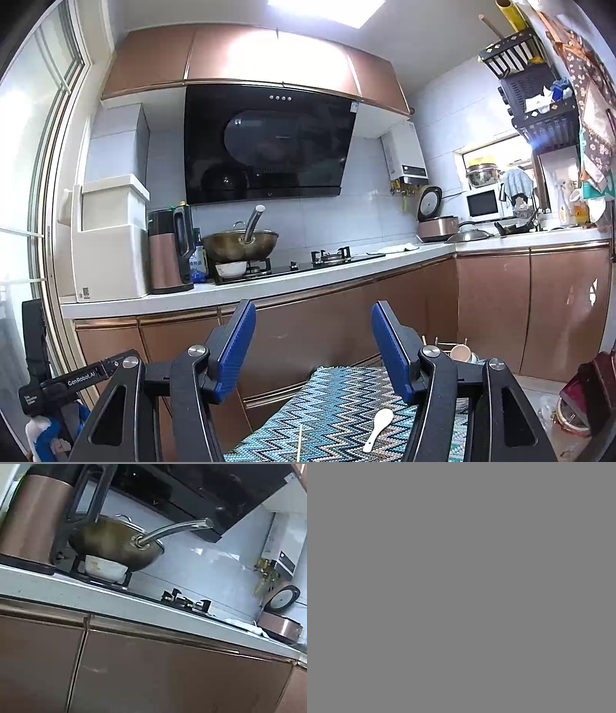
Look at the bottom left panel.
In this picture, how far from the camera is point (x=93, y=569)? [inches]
25.2 inches
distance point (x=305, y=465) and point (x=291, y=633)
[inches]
43.2 inches
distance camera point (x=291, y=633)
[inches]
62.8 inches
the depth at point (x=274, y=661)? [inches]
41.4 inches
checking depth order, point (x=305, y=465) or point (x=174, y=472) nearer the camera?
Point (x=174, y=472)
